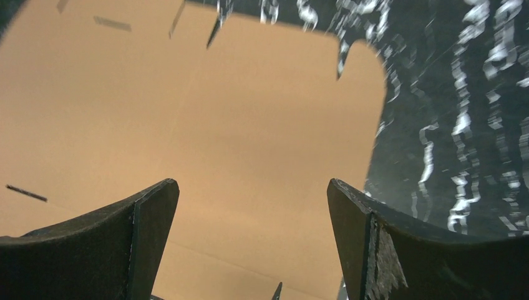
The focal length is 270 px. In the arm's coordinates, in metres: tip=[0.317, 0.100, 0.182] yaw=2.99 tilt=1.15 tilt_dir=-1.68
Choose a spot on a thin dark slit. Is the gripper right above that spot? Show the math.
Thin dark slit: at (12, 187)
Spot straight below the gripper: (270, 207)
Error right in the image ≈ -0.326 m
Error up in the image ≈ 0.029 m
Image right, in the arm's axes = (cos(yaw), sin(yaw)) = (cos(2.99), sin(2.99)) = (-0.989, 0.151)
Image up, in the arm's axes = (-sin(yaw), cos(yaw)) = (-0.151, -0.989)
Move = error right * image right + error up * image up = -0.326 * (-0.989, 0.151) + 0.029 * (-0.151, -0.989) = (0.318, -0.078) m
Target = tip + move = (0.317, 0.100) + (0.318, -0.078) = (0.635, 0.022) m
Length of the move = sqrt(0.318^2 + (-0.078)^2) = 0.327 m
Lined up (within 0.02 m)? 0.327 >= 0.02, so no
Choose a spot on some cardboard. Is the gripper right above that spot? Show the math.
Cardboard: at (135, 109)
Spot straight below the gripper: (270, 207)
Error right in the image ≈ -0.175 m
Error up in the image ≈ 0.129 m
Image right, in the arm's axes = (cos(yaw), sin(yaw)) = (cos(2.99), sin(2.99)) = (-0.989, 0.151)
Image up, in the arm's axes = (-sin(yaw), cos(yaw)) = (-0.151, -0.989)
Move = error right * image right + error up * image up = -0.175 * (-0.989, 0.151) + 0.129 * (-0.151, -0.989) = (0.154, -0.154) m
Target = tip + move = (0.317, 0.100) + (0.154, -0.154) = (0.471, -0.054) m
Length of the move = sqrt(0.154^2 + (-0.154)^2) = 0.218 m
Lined up (within 0.02 m)? 0.218 >= 0.02, so no
